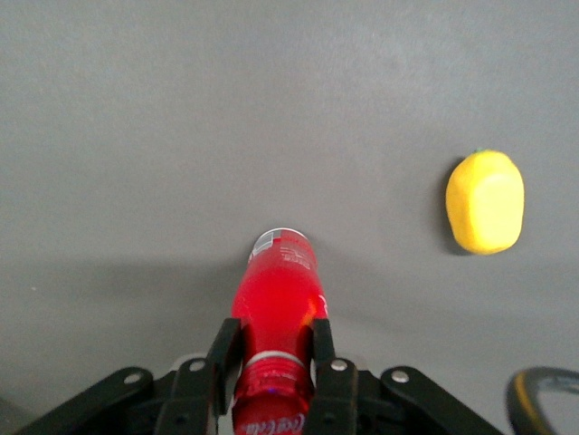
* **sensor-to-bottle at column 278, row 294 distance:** 16.7 cm
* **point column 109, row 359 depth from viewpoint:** 31.0 cm
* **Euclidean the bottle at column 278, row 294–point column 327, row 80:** 18.8 cm
